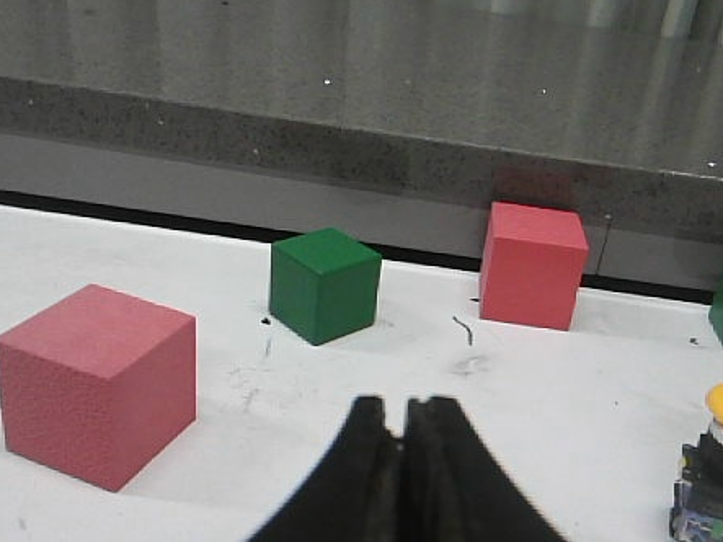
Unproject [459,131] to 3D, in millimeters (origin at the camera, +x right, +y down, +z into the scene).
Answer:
(69, -99, 564)

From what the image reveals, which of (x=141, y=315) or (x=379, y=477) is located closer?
(x=379, y=477)

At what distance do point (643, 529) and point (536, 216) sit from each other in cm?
22.8

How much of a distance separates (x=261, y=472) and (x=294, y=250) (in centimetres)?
14.4

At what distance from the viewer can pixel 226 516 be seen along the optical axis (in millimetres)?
345

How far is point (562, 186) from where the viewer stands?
54.2 centimetres

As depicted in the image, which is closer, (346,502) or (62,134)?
(346,502)

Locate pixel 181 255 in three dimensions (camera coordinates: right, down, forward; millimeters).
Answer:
(-122, -11, 555)

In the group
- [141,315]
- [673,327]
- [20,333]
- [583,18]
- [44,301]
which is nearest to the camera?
[20,333]

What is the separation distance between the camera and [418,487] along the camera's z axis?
10.5 centimetres

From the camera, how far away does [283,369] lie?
0.446 m

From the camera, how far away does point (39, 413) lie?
0.349m

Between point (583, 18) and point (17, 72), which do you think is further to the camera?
point (583, 18)

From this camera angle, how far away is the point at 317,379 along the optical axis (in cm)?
43.9

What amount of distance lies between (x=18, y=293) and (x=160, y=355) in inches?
7.17

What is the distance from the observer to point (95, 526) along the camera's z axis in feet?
1.098

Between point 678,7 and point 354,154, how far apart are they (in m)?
0.726

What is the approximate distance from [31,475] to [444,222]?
1.044 ft

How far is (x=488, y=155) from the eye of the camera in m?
0.539

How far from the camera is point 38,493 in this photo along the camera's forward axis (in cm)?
34.9

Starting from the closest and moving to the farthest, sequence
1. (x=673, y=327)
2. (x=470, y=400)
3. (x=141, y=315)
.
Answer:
(x=141, y=315) → (x=470, y=400) → (x=673, y=327)

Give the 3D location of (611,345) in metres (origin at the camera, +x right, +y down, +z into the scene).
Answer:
(0.159, 0.047, 0.502)

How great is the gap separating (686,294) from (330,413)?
0.306 metres
